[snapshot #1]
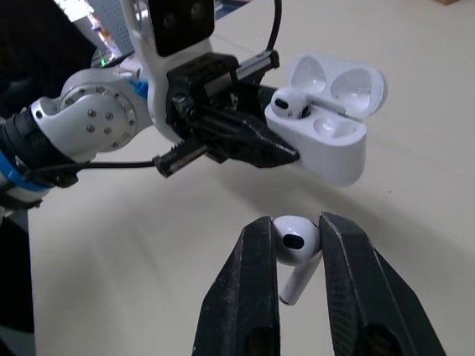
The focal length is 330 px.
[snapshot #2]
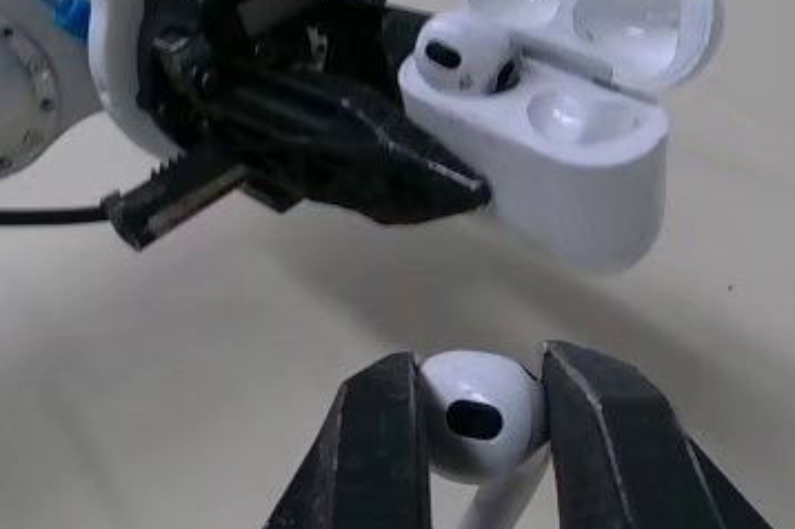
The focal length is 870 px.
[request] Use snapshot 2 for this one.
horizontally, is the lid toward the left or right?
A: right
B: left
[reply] A: right
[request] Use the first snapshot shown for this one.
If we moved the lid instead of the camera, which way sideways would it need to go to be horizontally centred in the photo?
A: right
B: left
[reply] B: left
